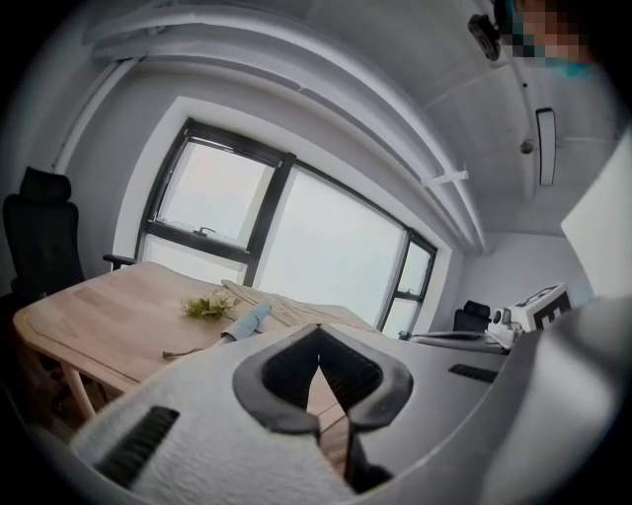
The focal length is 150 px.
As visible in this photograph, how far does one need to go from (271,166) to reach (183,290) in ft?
3.450

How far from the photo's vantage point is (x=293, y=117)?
2.661 ft

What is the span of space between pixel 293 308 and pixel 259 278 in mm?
523

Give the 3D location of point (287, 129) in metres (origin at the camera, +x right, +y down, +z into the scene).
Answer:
(-0.182, -0.797, 0.811)

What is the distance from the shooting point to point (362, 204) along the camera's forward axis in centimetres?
150.7

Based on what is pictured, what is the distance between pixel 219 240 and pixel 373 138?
4.611 feet

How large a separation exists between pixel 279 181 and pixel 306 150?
0.315 meters

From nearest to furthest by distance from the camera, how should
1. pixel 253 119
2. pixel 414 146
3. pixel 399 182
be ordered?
pixel 253 119 → pixel 414 146 → pixel 399 182

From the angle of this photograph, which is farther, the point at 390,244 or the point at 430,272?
the point at 430,272

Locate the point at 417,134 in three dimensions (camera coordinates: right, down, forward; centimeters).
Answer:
(70.6, -81.3, 76.0)

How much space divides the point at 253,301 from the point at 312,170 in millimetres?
1125

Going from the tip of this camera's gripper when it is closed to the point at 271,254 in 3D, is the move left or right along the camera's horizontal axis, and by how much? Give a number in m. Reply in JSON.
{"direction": "left", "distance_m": 0.379}

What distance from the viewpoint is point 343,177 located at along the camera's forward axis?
1.220 metres

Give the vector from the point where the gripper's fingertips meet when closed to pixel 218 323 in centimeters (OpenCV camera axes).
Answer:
(-34.2, 19.6, 32.3)

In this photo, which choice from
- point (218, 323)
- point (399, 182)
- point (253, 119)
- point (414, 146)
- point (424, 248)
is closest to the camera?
point (218, 323)

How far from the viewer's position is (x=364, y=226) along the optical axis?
5.155ft

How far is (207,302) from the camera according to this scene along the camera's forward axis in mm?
455

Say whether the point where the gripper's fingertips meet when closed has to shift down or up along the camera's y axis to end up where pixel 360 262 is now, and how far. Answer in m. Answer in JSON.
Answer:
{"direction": "down", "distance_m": 0.078}

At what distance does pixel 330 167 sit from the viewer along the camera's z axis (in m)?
1.134

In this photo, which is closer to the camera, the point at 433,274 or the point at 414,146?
the point at 414,146

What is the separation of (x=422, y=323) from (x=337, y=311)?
2.087 meters

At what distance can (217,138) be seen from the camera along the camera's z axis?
0.867 meters

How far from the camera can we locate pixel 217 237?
1.029m

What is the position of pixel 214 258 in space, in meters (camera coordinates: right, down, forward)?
(-0.766, 0.061, 1.008)

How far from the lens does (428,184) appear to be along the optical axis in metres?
1.118

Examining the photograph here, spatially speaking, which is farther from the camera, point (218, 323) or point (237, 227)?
point (237, 227)

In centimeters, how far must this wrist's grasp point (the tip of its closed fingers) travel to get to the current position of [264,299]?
71.9
